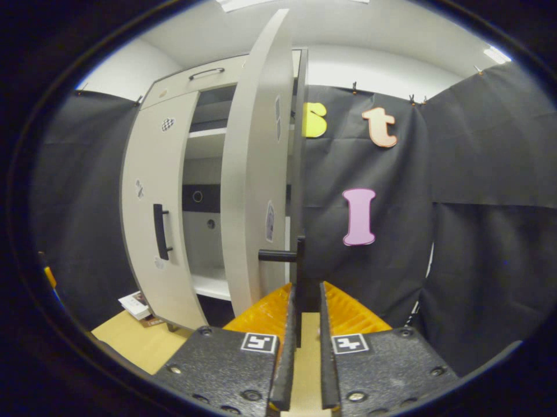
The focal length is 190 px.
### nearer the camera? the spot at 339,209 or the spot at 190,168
The spot at 190,168.

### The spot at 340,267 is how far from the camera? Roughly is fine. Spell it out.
Eighty-six centimetres.

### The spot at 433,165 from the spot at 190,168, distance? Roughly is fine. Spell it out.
One hundred nineteen centimetres.

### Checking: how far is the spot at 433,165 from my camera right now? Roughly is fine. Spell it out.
Seventy centimetres.

